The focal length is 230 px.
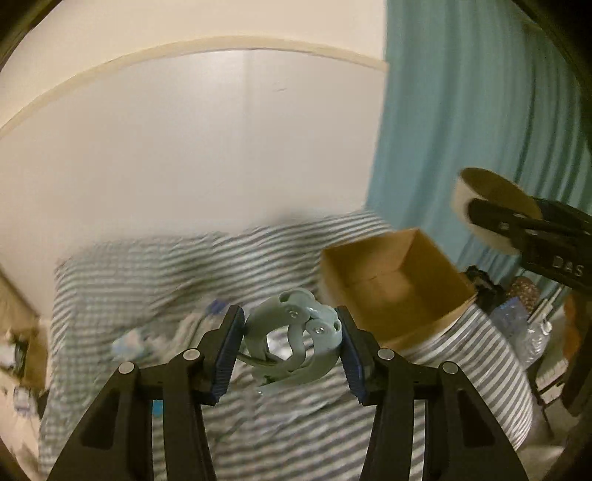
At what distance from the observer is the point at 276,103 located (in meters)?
0.372

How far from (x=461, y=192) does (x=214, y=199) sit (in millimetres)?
440

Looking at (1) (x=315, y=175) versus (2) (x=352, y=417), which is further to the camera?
(1) (x=315, y=175)

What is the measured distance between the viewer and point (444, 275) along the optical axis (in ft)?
1.099

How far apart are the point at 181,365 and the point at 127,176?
0.446 meters

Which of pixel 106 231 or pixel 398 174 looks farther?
pixel 398 174

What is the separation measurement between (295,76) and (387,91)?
0.773ft

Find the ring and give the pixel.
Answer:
[464, 198]

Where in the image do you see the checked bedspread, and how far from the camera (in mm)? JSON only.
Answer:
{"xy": [155, 281], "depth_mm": 399}

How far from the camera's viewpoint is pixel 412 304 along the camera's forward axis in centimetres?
38.7

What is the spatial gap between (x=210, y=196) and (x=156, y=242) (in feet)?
0.499

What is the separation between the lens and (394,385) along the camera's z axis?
5.4 centimetres

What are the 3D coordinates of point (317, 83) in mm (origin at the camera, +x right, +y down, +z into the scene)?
(58, -339, 364)

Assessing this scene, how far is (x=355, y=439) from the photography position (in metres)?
0.190

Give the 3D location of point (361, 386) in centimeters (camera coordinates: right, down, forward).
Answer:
(2.3, 4.3, 6.2)

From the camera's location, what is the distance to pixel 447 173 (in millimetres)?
693

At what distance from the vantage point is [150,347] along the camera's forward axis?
313mm

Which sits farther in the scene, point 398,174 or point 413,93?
point 398,174

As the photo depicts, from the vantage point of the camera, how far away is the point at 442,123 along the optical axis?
56.2cm

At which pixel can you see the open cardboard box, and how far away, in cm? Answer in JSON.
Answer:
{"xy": [396, 285], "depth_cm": 42.0}
